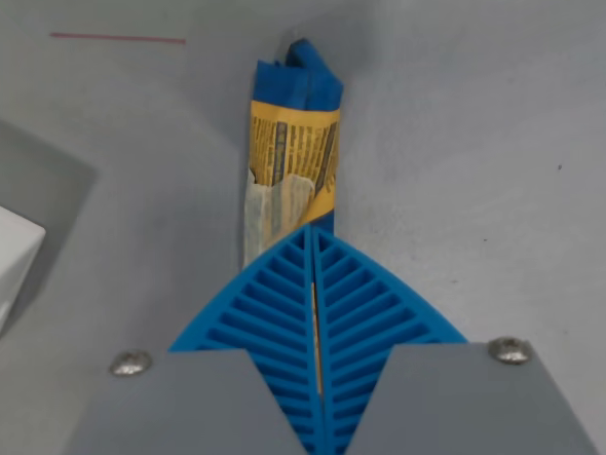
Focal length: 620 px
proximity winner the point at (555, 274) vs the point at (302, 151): point at (302, 151)
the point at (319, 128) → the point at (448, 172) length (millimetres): 66
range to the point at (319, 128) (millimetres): 190
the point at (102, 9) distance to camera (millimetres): 211
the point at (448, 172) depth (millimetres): 233
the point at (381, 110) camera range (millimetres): 224
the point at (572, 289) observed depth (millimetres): 253
